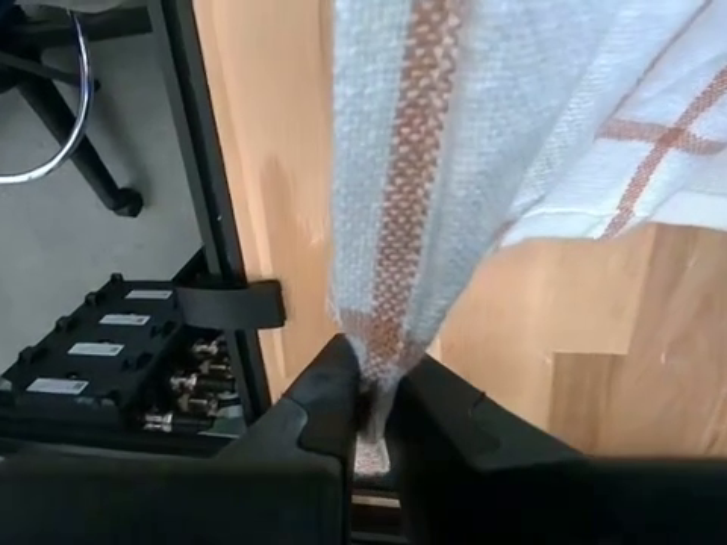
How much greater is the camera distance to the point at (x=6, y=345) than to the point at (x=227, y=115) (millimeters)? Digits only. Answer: 1067
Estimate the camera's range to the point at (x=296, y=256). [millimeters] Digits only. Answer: 241
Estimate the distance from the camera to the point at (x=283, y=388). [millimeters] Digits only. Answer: 290
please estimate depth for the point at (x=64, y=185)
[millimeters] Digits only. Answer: 988
